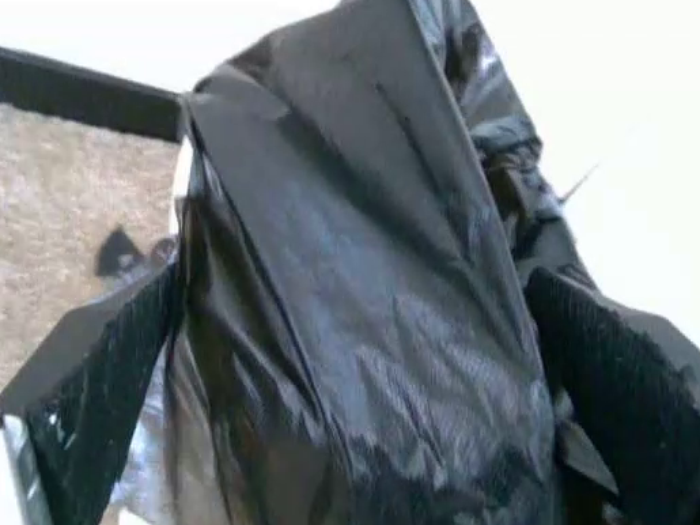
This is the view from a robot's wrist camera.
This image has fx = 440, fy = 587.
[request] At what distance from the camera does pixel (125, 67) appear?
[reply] 17.9 in.
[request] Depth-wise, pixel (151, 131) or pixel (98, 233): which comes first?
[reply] Pixel (98, 233).
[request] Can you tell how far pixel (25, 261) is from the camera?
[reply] 14.4 in.
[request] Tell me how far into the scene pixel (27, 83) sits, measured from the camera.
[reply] 16.4 in.
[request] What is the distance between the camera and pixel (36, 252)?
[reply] 14.7 in.
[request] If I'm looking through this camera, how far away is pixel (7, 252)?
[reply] 14.2 in.
